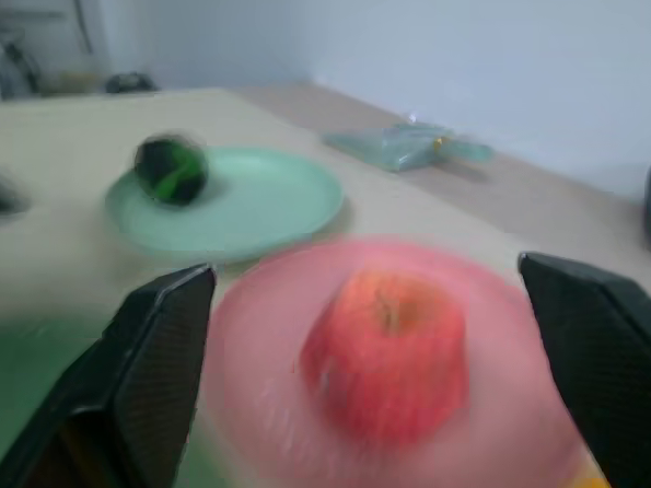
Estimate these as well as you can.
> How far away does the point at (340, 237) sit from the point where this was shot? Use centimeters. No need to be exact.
Maybe 36 cm.
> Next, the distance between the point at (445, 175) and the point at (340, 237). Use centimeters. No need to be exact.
That's roughly 20 cm.
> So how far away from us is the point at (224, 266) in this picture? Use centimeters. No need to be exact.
Around 31 cm.
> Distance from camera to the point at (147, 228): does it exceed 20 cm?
yes
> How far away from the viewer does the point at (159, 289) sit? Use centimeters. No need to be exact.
Its depth is about 8 cm.
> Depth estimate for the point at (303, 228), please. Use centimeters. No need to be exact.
Estimated at 36 cm.
